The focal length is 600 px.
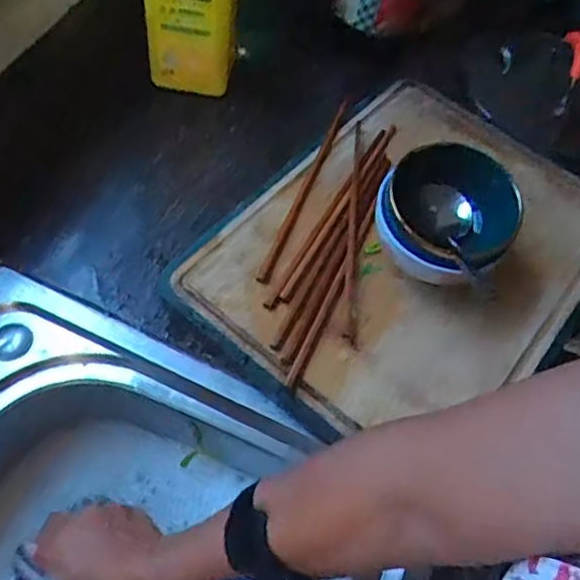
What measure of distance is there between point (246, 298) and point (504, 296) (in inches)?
8.88

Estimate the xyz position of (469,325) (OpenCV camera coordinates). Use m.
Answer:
(0.148, 0.029, 0.504)

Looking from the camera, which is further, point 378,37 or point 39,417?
point 378,37

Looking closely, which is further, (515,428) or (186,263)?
(186,263)

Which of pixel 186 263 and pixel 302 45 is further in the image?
pixel 302 45

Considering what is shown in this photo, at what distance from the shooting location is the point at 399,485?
31.7cm

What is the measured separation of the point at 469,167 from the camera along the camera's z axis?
520mm

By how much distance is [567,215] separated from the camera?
597 mm

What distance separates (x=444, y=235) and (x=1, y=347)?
38.0 cm

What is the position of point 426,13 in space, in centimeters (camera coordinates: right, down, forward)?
(16.2, -33.0, 71.4)

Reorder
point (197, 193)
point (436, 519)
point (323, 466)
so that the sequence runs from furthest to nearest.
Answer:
point (197, 193), point (323, 466), point (436, 519)

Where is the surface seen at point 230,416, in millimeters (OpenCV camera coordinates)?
(-49, 104, 500)

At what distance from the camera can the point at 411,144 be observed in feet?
2.12

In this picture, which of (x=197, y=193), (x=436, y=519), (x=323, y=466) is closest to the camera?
(x=436, y=519)

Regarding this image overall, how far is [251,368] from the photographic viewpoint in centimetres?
49.0

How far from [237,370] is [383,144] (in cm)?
29.7

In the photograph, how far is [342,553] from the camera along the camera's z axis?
34.9 centimetres

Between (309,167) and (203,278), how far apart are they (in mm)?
161

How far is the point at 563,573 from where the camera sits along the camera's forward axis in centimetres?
25.0

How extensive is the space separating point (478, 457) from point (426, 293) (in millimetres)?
240

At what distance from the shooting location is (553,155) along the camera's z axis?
2.094ft

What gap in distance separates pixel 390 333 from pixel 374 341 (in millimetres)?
15

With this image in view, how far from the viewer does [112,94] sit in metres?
0.60
